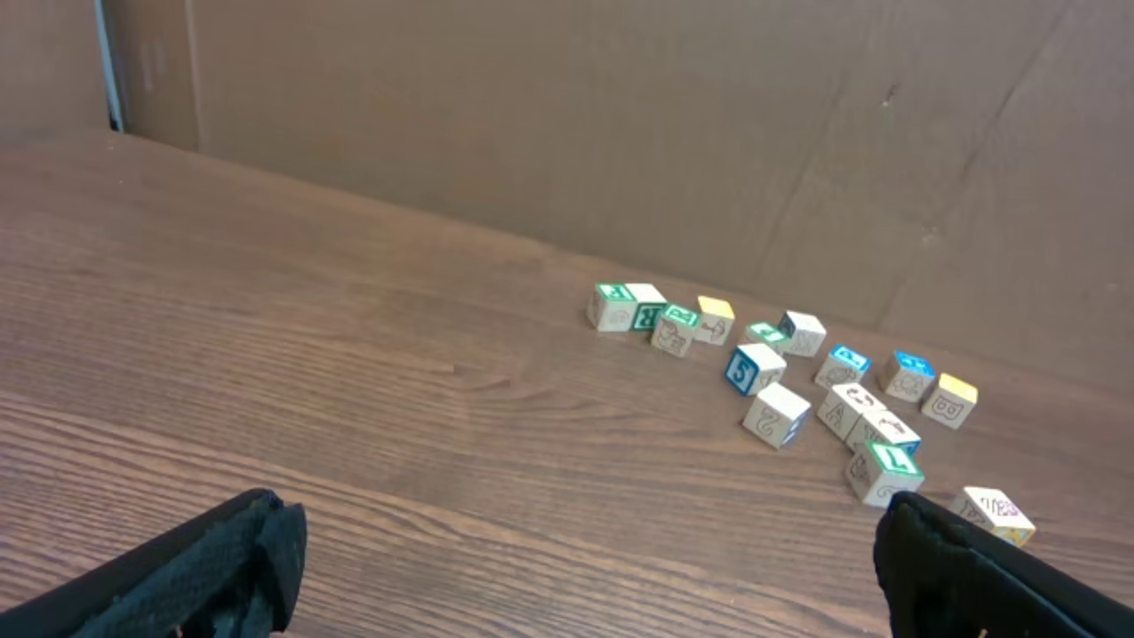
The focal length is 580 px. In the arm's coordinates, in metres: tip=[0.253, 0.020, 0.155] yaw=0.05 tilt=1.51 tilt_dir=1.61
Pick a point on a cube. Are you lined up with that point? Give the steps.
Cube: pixel (883, 472)
Spot straight below the gripper: below the image
Gap right in the image ≈ 0.239 m
Gap up in the image ≈ 0.203 m
Image right, in the arm's axes = (cos(yaw), sin(yaw)) = (cos(0.05), sin(0.05)) = (0.999, 0.050)
Image up, in the arm's axes = (-sin(yaw), cos(yaw)) = (-0.050, 0.999)
Move = gap right × image right + gap up × image up = 0.239 × (0.999, 0.050) + 0.203 × (-0.050, 0.999) = (0.229, 0.215) m
Target = tip + move = (0.253, 0.020) + (0.229, 0.215) = (0.482, 0.235) m
Length of the move = √(0.229² + 0.215²) = 0.314 m
Lined up (within 0.02 m)? 0.314 ≥ 0.02, so no
